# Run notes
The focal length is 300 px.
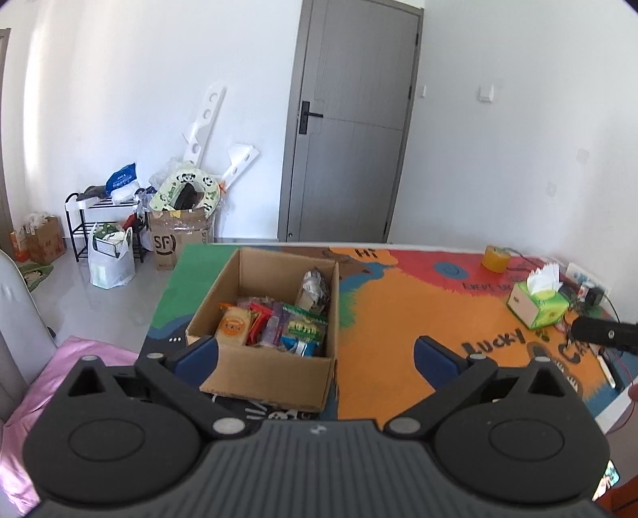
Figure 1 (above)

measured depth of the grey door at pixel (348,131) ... 1.940 m
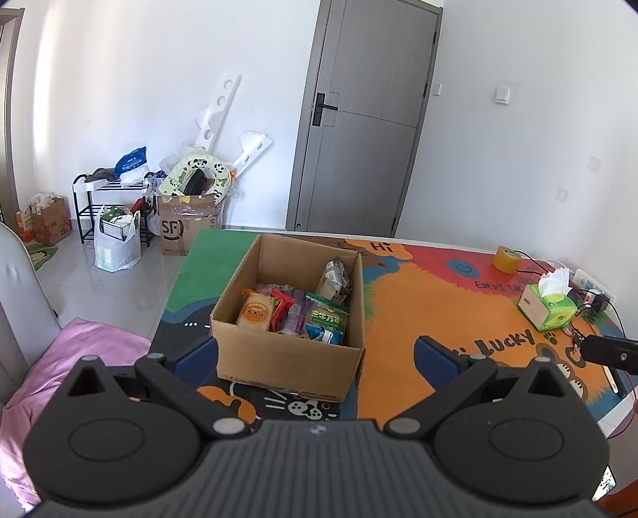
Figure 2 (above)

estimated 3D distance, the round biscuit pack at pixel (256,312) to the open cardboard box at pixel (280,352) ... 0.077 m
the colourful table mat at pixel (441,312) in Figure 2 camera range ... 0.520 m
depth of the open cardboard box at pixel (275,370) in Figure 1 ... 0.279 m
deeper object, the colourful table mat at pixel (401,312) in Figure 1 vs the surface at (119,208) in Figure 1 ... The surface at (119,208) in Figure 1
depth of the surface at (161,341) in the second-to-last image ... 0.382 m
